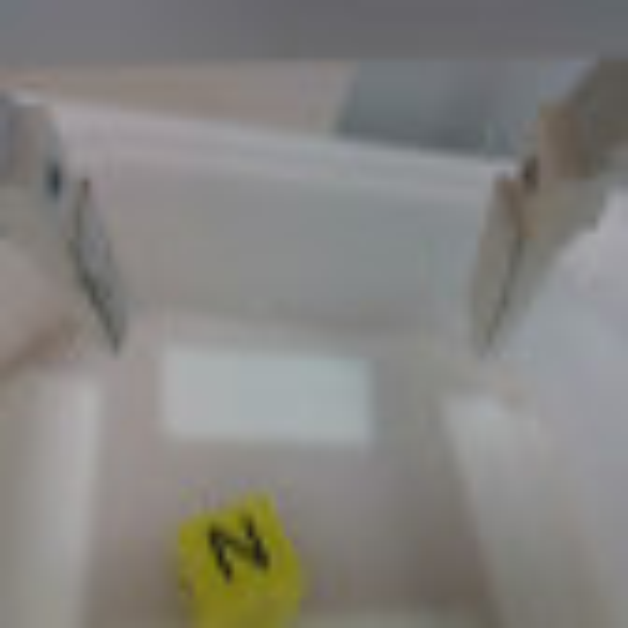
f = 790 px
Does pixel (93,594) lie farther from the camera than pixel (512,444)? No
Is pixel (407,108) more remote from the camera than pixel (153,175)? Yes
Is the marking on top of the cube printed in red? No, the marking on top of the cube is black.
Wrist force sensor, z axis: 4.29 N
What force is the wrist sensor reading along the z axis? The wrist force sensor reads 4.29 N along the z axis.
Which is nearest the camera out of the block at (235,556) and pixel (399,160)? The block at (235,556)
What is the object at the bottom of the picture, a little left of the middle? It's a yellow cube with a black letter on its face.
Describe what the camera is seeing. The camera looks down between two pale gripper fingers into a white, smooth-sided container. A yellow cube with a black letter on it sits near the bottom of the view, and light reflects off the container's floor. The picture is rather blurry.
